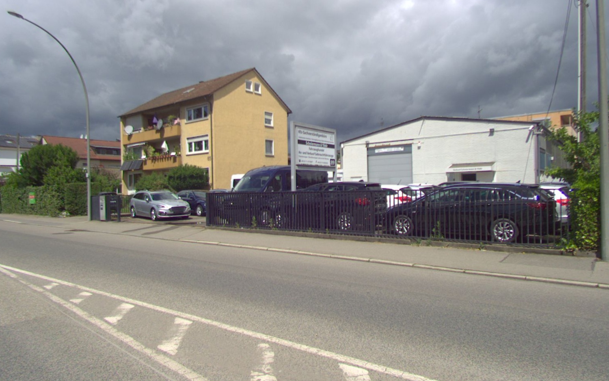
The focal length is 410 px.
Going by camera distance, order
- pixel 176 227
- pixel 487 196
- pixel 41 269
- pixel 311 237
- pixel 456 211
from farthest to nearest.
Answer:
1. pixel 176 227
2. pixel 311 237
3. pixel 456 211
4. pixel 487 196
5. pixel 41 269

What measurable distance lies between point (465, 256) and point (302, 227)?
5.41 meters

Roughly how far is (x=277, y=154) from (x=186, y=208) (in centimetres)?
2034

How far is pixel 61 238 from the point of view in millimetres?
13800

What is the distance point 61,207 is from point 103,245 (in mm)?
15612

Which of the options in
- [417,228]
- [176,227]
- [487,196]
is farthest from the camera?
[176,227]

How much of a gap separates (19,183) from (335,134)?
2519cm

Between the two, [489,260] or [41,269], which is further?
[489,260]

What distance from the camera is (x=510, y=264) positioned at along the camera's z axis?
8.03 meters

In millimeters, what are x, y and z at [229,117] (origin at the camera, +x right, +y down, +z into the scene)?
(-6485, -6065, 34680)

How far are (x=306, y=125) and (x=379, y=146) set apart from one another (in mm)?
20624

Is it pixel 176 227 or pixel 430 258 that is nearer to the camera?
pixel 430 258

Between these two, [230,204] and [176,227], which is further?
[176,227]

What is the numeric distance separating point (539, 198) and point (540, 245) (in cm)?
124

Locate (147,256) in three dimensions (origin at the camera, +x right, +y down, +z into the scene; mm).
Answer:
(-3739, 1536, 9565)

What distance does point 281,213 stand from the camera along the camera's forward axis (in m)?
13.4

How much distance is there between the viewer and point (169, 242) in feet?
42.1

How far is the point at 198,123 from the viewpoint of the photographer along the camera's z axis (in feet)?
113

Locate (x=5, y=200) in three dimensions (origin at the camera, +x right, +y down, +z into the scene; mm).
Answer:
(-22985, 775, 30322)

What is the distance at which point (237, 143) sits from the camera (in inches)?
1393

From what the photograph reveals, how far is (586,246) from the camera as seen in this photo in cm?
847

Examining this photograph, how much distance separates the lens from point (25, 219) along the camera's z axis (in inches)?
995

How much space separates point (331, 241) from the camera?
453 inches
